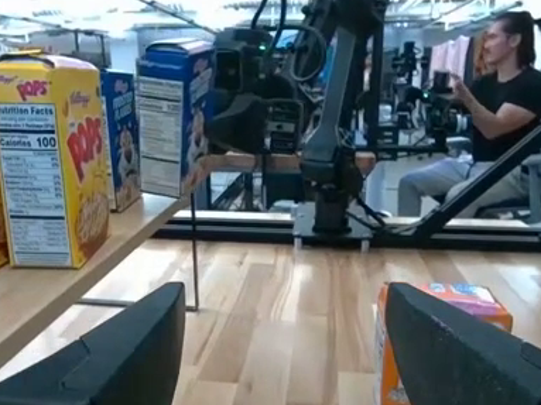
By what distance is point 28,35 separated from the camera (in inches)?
189.53

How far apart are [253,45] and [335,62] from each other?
0.825 ft

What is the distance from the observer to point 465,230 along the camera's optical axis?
0.776m

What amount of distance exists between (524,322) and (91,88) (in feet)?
1.649

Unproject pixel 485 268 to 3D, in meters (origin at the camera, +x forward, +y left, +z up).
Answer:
(0.667, -0.309, -0.096)

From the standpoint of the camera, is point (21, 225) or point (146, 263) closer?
point (21, 225)

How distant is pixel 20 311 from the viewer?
0.227 meters

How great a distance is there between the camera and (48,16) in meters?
4.772

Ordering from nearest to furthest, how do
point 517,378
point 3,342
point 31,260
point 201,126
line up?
point 517,378
point 3,342
point 31,260
point 201,126

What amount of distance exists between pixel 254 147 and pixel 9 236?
0.269 meters

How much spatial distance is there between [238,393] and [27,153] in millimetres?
262

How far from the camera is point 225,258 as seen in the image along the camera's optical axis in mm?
704

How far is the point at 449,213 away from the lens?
28.67 inches

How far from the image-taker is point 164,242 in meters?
0.780

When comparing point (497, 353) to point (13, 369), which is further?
point (13, 369)

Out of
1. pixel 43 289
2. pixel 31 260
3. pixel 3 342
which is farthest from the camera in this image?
pixel 31 260

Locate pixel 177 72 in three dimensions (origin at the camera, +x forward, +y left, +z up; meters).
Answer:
(0.365, 0.074, 0.103)

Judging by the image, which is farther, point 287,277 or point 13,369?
point 287,277

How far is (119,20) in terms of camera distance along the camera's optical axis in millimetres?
4855

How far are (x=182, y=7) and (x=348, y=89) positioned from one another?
15.224ft

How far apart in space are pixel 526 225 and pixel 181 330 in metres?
0.843

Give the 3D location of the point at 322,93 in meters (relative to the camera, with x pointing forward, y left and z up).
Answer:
(0.738, -0.082, 0.171)

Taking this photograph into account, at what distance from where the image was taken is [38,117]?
24.9cm
